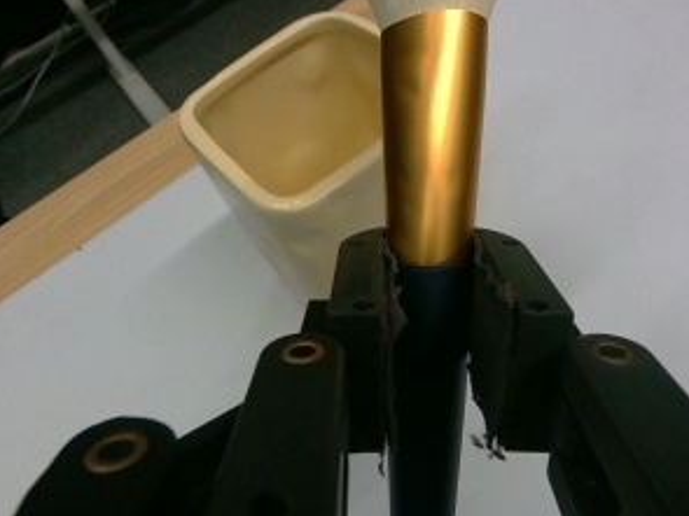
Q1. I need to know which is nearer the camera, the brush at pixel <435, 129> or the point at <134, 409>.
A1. The brush at pixel <435, 129>

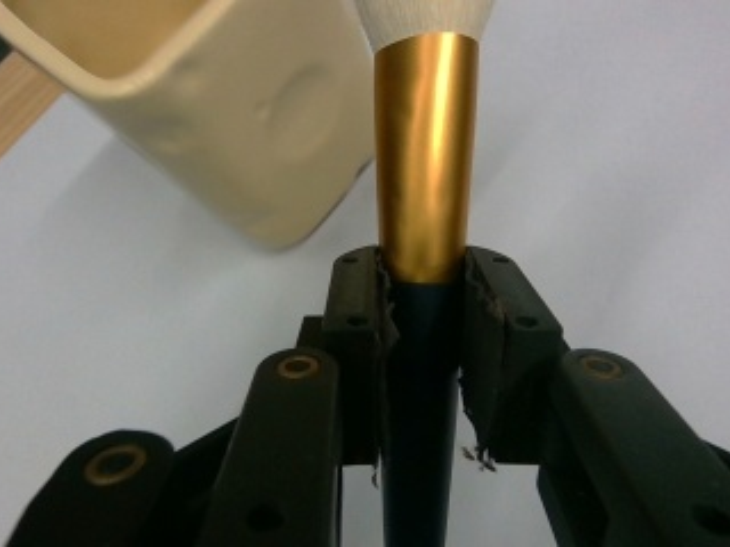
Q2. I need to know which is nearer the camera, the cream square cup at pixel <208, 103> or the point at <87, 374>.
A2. The cream square cup at pixel <208, 103>

